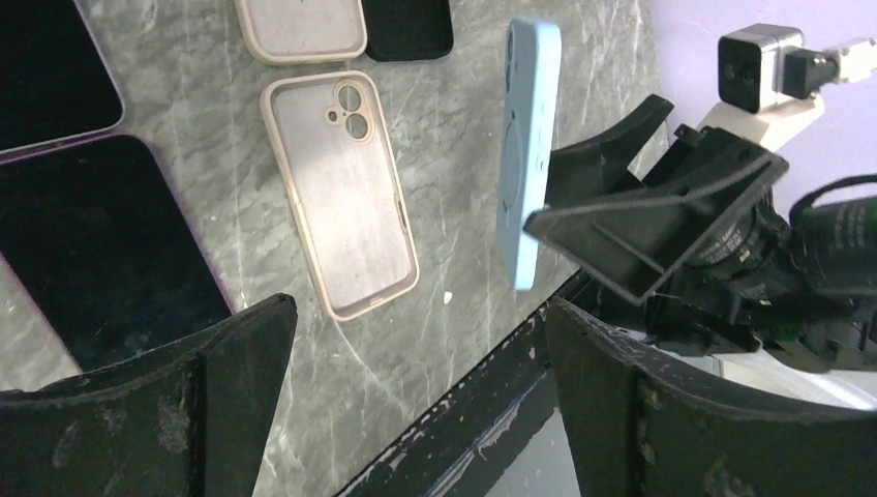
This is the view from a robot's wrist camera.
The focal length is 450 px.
[request] Give the depth of the beige case at (333, 152) relative to the camera. Answer in a sentence.
[reply] It's 28.3cm away.
[request] the depth at the dark phone at (98, 247)? Answer in a sentence.
[reply] The camera is 20.6cm from the dark phone at (98, 247).
